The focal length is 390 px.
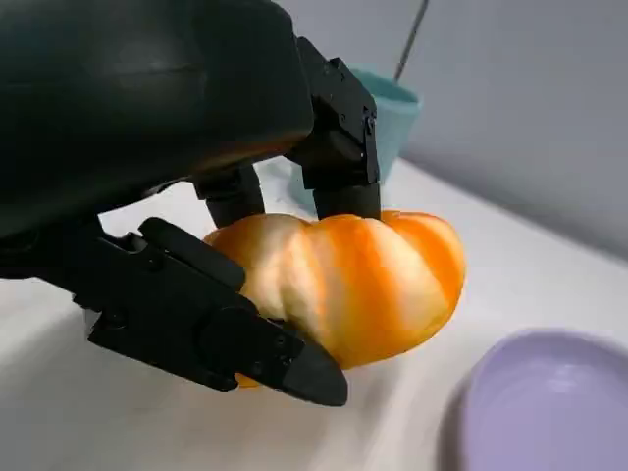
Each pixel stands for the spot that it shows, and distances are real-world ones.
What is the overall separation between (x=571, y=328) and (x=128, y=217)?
11.33 inches

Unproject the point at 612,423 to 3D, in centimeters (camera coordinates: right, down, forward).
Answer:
(14.2, 9.0, 18.4)

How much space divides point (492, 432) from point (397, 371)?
0.154 ft

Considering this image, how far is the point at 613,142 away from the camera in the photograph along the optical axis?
0.317 meters

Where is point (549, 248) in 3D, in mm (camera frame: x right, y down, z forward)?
(197, 10, 329)

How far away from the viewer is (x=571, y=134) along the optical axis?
12.90 inches

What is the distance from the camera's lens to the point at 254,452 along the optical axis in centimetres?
14.4

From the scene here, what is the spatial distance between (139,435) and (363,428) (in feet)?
0.286

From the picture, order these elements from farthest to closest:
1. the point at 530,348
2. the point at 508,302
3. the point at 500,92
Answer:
the point at 500,92 > the point at 508,302 > the point at 530,348

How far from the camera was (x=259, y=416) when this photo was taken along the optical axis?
0.509 feet

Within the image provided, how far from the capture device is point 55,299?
17.5 cm

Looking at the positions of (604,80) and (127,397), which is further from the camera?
(604,80)

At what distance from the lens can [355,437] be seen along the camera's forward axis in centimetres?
15.8

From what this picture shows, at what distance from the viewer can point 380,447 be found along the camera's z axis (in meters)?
0.156

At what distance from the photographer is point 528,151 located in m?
0.349

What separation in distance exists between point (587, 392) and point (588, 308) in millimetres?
98

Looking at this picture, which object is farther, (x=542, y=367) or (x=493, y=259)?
(x=493, y=259)
